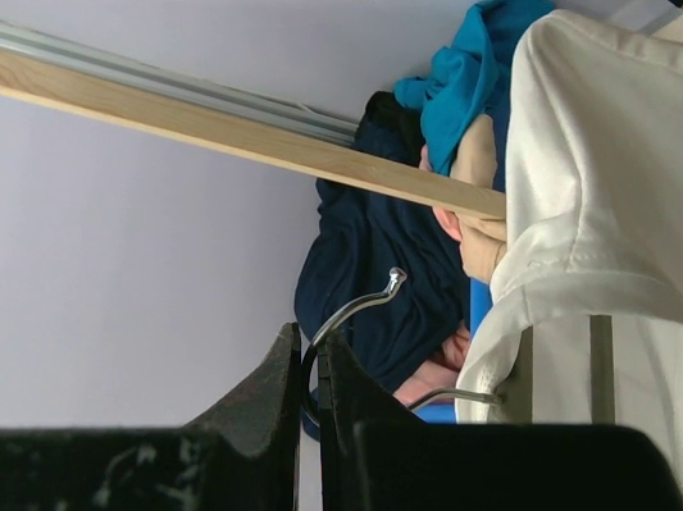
Is the camera more than 2000 mm away from pixel (153, 32)? Yes or no?
No.
If I'm looking through this camera, how far away is pixel (196, 261)? Give it in mm.
679 mm.
Checking: how far is pixel (5, 133) from my camera right now? Give it in mm.
622 mm.
Give me the depth of pixel (387, 89). Give it in mm.
695 mm.
Is pixel (682, 23) in front of pixel (144, 400), as seen from the camera? Yes or no?
Yes.
